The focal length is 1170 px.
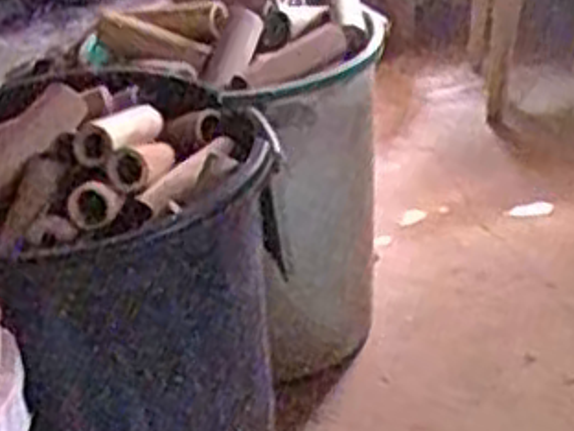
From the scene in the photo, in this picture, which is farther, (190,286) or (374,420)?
(374,420)

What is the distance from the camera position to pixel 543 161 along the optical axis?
2304mm

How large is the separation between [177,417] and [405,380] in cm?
48.6

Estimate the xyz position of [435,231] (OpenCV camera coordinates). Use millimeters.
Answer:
(277, 29, 2188)

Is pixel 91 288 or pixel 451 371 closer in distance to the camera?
pixel 91 288

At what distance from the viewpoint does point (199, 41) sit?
5.132ft

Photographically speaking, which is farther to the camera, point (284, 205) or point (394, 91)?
point (394, 91)

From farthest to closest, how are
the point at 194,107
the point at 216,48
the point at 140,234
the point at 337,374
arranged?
the point at 337,374 → the point at 216,48 → the point at 194,107 → the point at 140,234

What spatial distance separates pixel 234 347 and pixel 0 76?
0.559m

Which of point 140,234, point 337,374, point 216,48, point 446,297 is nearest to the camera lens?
point 140,234

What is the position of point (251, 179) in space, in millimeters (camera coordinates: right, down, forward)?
(-42, -42, 1372)

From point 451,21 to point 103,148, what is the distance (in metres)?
1.395

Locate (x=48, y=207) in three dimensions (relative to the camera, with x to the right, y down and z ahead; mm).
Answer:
(-263, -9, 1311)

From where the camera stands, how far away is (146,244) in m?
1.311

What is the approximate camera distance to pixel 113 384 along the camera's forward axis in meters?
1.396

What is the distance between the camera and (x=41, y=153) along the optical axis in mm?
1325

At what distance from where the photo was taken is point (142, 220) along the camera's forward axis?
1.301 m

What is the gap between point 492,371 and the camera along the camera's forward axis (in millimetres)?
1788

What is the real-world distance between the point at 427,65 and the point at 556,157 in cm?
38.4

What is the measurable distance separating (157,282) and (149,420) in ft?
0.681

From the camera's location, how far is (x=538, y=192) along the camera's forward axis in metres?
2.178

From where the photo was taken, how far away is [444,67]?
2.477m

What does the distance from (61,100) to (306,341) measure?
0.608m
